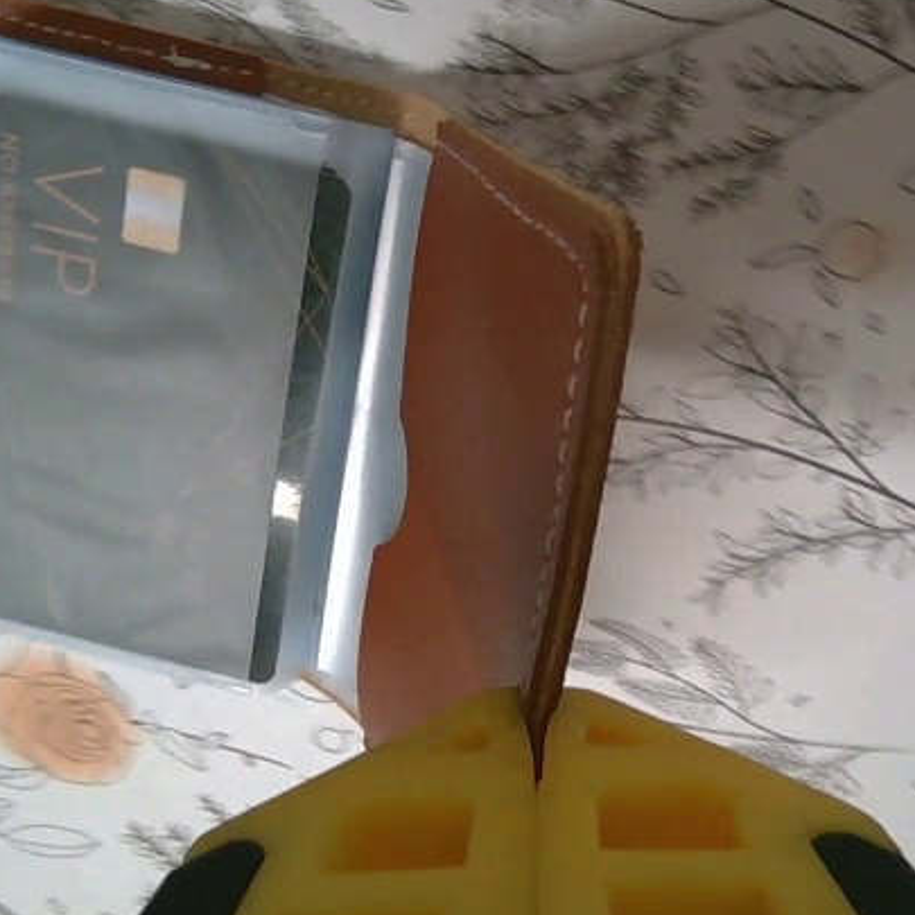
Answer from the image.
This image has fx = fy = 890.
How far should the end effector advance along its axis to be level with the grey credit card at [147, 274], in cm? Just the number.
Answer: 6
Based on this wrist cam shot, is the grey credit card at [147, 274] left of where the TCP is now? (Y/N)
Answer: Y.
